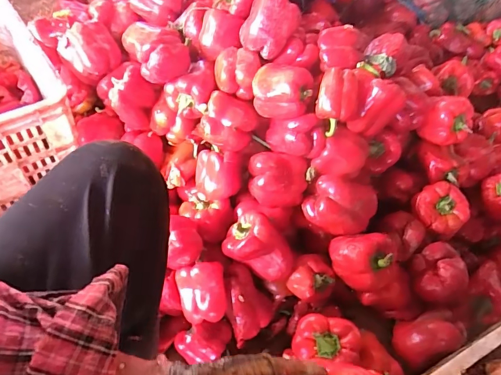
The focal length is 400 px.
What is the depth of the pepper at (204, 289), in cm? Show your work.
Edges: (199, 262), (199, 323)
Real span ≈ 10.1 cm
Span in the image = 323 − 262 = 61 px
Distance from the camera = focal length × real span ÷ span in the image = 400 × 10.1 ÷ 61 = 66.2 cm
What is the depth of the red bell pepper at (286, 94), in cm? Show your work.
Edges: (252, 90), (313, 90)
Real span ≈ 10.4 cm
Span in the image = 313 − 252 = 61 px
Distance from the camera = focal length × real span ÷ span in the image = 400 × 10.4 ÷ 61 = 68.2 cm
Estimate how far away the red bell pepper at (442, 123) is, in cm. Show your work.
Edges: (416, 130), (471, 130)
Real span ≈ 10.2 cm
Span in the image = 471 − 416 = 55 px
Distance from the camera = focal length × real span ÷ span in the image = 400 × 10.2 ÷ 55 = 74.2 cm
